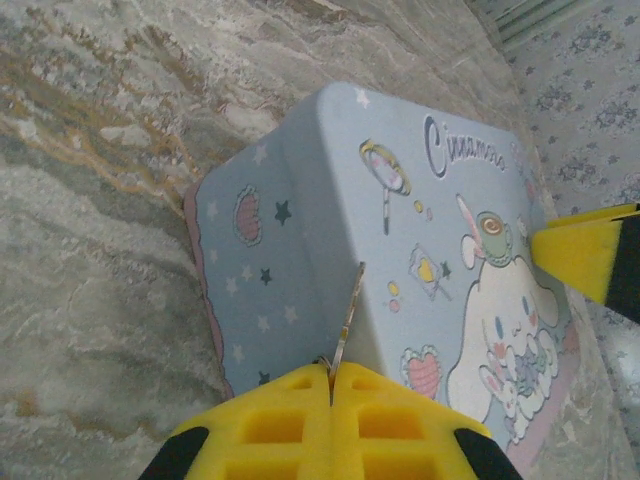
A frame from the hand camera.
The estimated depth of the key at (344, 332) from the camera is 0.09 m.
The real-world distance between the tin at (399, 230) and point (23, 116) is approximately 0.11 m.
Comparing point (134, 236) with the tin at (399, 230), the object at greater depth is point (134, 236).
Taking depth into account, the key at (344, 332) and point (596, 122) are 0.66 m apart.
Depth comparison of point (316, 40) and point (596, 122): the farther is point (596, 122).
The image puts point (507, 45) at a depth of 0.62 m.
